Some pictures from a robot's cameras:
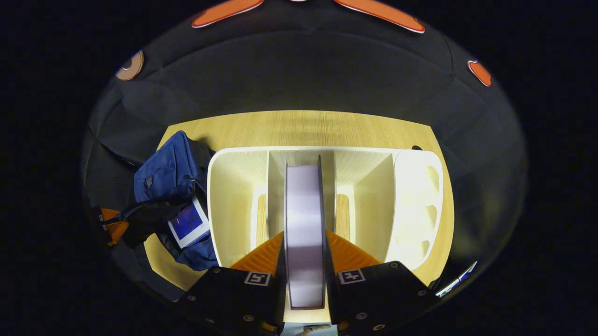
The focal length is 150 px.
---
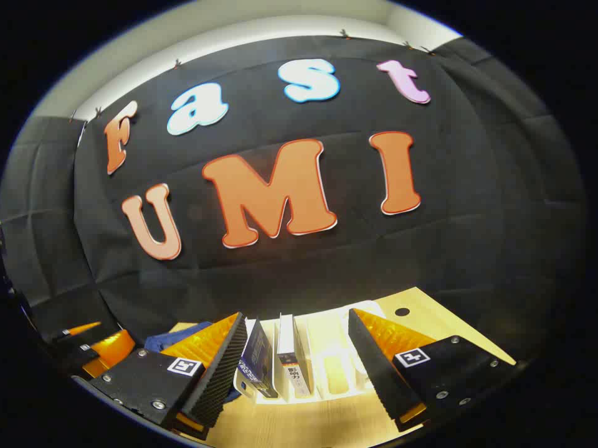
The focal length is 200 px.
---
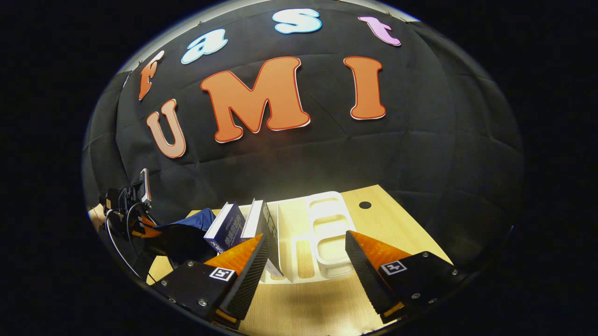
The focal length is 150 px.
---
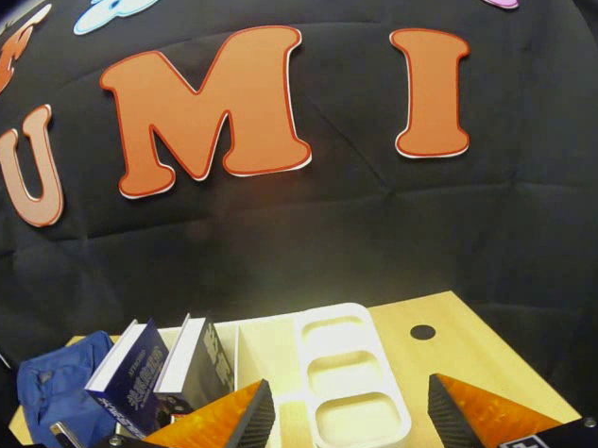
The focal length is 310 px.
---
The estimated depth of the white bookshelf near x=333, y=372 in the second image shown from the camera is 380 mm.
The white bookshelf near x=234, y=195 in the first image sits 254 mm from the camera.
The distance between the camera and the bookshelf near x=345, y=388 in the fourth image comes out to 280 mm.
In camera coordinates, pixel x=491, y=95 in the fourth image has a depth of 478 mm.
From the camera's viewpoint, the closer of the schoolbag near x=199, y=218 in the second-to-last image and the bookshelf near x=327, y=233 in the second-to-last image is the bookshelf.
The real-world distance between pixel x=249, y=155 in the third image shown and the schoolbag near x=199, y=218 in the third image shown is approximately 374 mm.
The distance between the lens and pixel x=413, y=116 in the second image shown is 537 mm.
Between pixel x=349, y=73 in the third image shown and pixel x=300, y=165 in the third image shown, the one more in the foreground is pixel x=349, y=73 in the third image shown.
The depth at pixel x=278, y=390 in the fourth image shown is 429 mm.
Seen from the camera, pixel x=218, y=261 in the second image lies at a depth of 613 mm.
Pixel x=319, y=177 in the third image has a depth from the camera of 644 mm.
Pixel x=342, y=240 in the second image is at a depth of 619 mm.
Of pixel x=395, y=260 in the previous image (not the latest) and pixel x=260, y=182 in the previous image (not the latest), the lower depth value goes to pixel x=395, y=260 in the previous image (not the latest).
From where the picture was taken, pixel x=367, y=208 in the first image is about 254 mm away.
